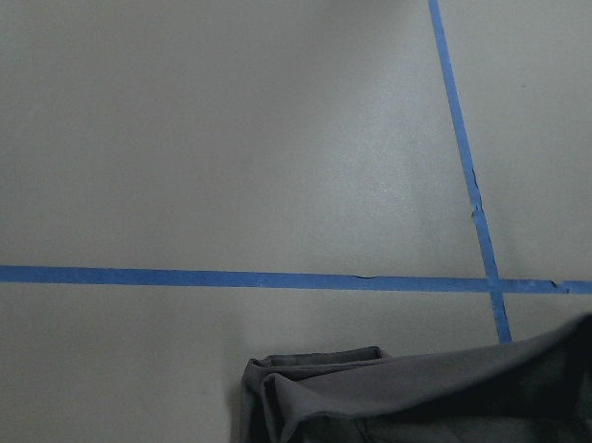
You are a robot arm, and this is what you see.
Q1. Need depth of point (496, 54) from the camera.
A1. 0.411 m

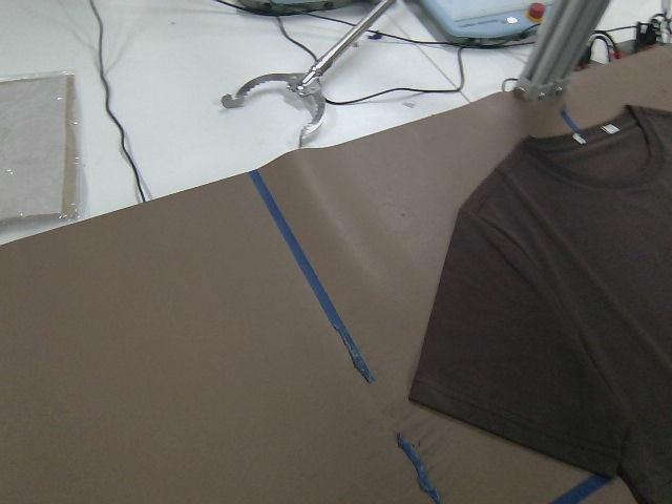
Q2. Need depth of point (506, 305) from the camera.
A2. 0.464 m

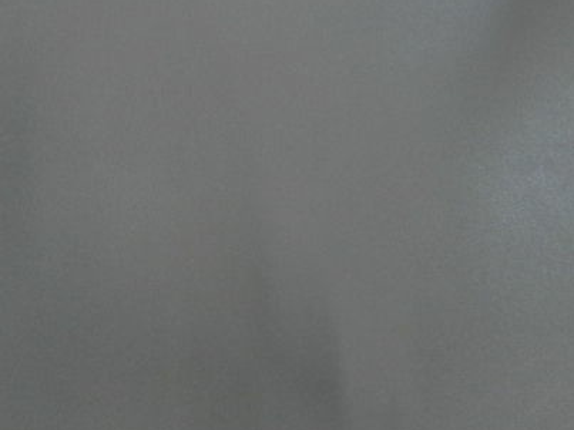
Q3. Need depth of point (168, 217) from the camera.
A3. 0.264 m

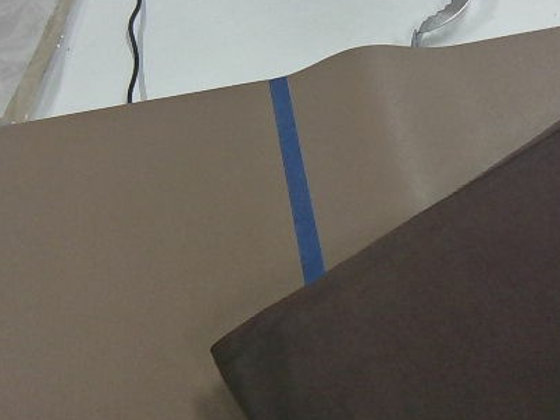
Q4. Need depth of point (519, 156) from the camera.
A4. 0.307 m

